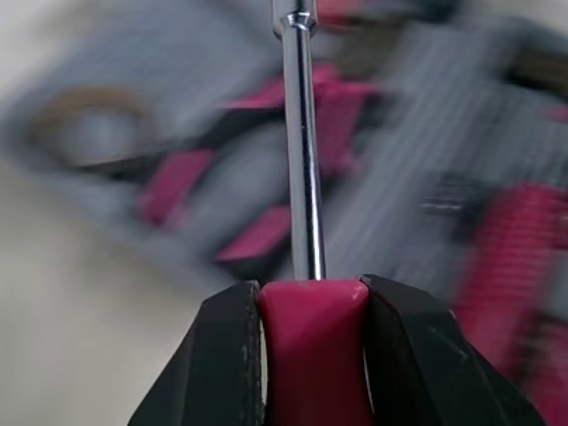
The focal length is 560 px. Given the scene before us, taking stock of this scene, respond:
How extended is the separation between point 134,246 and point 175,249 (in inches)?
0.49

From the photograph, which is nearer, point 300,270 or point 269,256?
point 300,270

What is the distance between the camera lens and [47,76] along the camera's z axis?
18.8 centimetres

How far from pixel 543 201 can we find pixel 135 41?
157 millimetres

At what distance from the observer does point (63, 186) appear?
0.174 metres

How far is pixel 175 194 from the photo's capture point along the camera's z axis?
0.172 m

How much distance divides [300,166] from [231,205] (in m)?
0.066

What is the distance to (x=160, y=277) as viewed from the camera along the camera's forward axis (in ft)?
0.535

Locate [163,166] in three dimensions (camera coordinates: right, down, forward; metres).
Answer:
(-0.038, -0.015, 0.176)

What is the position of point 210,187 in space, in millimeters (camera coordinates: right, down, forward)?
(-23, -8, 173)

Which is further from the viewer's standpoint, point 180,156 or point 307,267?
point 180,156

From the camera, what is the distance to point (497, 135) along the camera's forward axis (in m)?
0.213

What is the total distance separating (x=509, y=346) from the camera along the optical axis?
163 millimetres

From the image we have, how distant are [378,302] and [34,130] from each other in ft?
0.460

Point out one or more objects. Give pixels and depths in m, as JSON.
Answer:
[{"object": "pink screwdriver", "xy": [295, 158], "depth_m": 0.109}]

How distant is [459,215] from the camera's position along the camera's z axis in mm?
188

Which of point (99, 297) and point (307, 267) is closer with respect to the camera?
point (307, 267)

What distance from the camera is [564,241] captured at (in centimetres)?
18.8
